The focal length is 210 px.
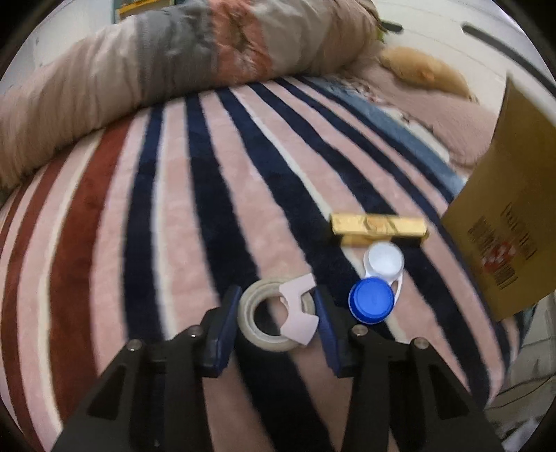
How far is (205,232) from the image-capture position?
15.9 cm

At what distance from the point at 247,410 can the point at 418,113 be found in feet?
1.70

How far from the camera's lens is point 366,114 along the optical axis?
32.0 cm

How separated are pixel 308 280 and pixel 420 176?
0.714ft

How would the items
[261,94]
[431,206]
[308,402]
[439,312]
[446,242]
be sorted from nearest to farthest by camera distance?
1. [308,402]
2. [439,312]
3. [446,242]
4. [431,206]
5. [261,94]

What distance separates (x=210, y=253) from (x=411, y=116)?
0.46m

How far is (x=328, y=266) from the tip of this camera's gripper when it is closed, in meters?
0.04

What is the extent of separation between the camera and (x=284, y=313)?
0.419 ft

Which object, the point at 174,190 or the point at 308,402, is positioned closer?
the point at 308,402

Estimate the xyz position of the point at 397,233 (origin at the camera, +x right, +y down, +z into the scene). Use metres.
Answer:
(0.094, -0.002, 0.150)

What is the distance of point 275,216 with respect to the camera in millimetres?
171

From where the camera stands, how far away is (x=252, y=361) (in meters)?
0.11

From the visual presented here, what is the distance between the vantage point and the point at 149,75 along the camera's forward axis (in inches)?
9.91

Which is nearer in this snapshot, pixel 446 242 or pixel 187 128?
pixel 446 242

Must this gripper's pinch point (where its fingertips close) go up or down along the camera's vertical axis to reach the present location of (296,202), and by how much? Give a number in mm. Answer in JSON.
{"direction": "up", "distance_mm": 63}

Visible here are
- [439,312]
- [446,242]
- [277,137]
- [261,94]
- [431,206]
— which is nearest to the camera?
[439,312]

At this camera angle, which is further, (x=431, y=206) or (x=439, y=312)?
(x=431, y=206)

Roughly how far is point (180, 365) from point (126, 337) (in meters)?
0.09

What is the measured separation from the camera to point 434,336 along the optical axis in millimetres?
115

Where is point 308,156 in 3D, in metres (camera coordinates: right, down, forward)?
(0.034, -0.087, 0.222)

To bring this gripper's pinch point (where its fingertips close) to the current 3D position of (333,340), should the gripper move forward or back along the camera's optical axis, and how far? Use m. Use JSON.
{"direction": "back", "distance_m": 0.053}

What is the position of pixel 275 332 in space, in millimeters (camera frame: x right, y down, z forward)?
(-1, 59, 120)

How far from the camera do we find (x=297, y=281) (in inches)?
4.81

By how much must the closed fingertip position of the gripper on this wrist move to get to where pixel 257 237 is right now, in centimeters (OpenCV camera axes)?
(-1.5, -3.3, 2.8)

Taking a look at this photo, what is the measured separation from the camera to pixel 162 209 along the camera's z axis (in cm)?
17.1

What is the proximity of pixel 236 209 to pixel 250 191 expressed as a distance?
25 mm

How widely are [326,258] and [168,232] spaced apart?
0.12 m
